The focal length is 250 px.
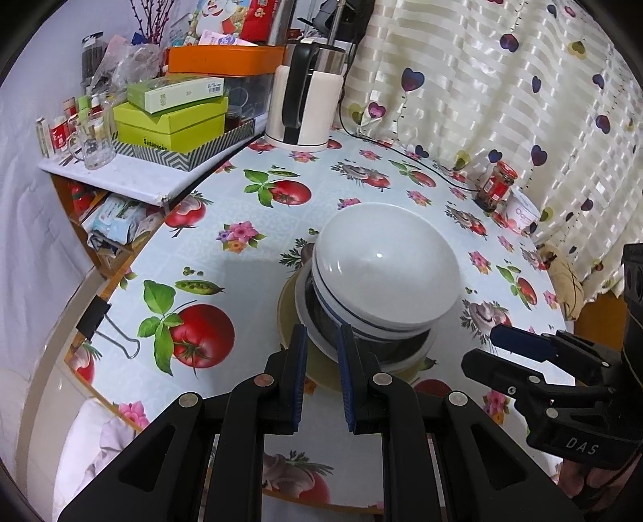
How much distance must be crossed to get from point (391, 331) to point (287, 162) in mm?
384

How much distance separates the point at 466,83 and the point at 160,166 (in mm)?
727

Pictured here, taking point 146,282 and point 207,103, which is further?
point 207,103

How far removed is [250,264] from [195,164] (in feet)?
0.817

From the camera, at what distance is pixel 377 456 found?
170 millimetres

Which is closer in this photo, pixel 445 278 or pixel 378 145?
pixel 445 278

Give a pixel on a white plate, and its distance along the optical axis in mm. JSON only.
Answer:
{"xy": [317, 341], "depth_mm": 169}

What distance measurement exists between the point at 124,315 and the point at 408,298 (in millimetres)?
269

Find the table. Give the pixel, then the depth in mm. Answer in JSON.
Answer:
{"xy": [240, 257], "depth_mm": 277}

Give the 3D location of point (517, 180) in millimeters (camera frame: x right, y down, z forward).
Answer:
(612, -277, 548)

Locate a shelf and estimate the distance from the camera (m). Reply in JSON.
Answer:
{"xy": [133, 176], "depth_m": 0.333}

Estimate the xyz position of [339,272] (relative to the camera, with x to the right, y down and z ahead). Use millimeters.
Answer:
(13, 2, 158)

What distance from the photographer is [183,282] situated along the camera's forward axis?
240 millimetres

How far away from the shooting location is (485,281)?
345 mm

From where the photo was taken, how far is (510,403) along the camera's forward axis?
8.51 inches

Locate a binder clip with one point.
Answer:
(100, 321)

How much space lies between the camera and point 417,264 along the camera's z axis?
0.584ft

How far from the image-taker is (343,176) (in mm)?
436

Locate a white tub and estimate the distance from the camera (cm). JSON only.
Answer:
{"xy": [522, 212], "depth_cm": 46.3}

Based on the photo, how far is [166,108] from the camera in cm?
29.0

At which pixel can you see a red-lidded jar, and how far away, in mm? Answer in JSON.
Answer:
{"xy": [496, 185], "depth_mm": 466}

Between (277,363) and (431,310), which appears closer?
(277,363)

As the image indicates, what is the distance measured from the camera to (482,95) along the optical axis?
1.369ft
